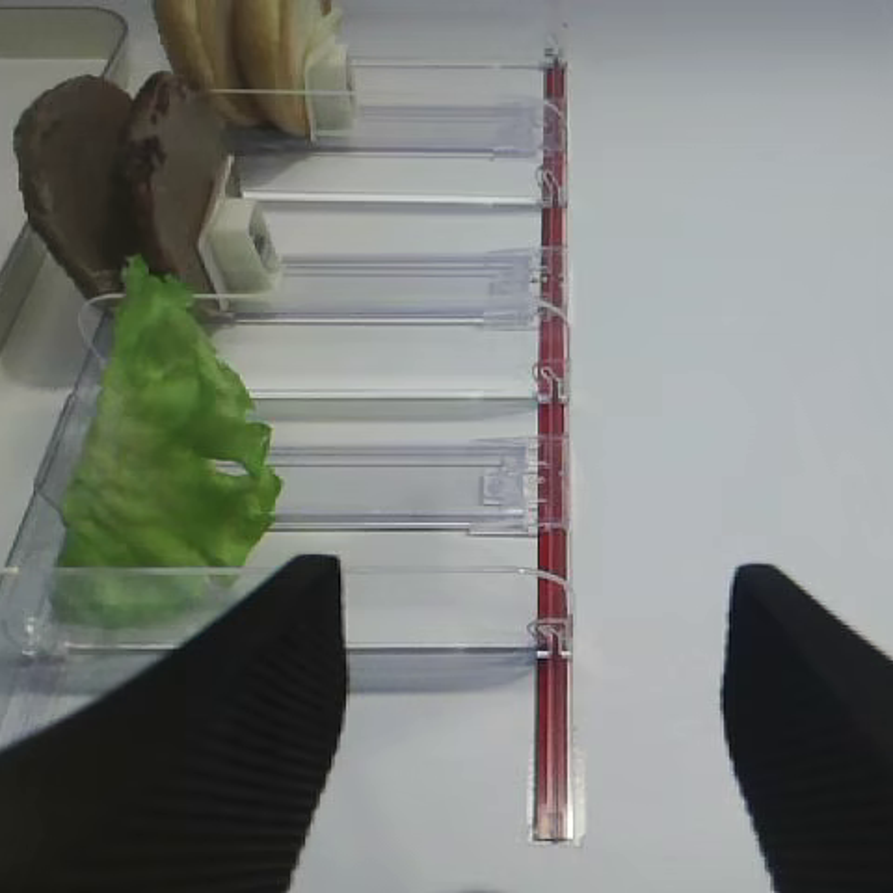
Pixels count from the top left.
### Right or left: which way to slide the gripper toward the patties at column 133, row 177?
left

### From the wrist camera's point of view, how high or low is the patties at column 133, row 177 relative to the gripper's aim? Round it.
up by 1 inch

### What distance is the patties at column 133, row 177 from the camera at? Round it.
approx. 12 inches

